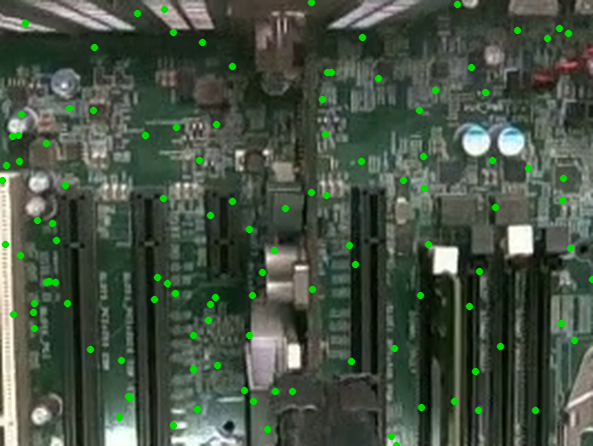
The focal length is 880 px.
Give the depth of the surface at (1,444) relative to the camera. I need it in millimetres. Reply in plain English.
Approximately 236 mm.

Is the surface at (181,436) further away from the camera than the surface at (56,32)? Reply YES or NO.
YES

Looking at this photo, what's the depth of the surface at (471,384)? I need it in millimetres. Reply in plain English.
Roughly 253 mm.

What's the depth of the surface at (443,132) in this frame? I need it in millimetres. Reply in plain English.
It's roughly 244 mm from the lens.

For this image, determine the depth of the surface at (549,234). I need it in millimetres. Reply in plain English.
Its depth is about 233 mm.

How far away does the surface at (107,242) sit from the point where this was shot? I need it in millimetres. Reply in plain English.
Looks like 243 mm.

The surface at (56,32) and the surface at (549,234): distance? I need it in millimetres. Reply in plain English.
About 138 mm apart.

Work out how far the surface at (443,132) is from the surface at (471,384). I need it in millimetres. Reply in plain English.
Around 72 mm, point to point.

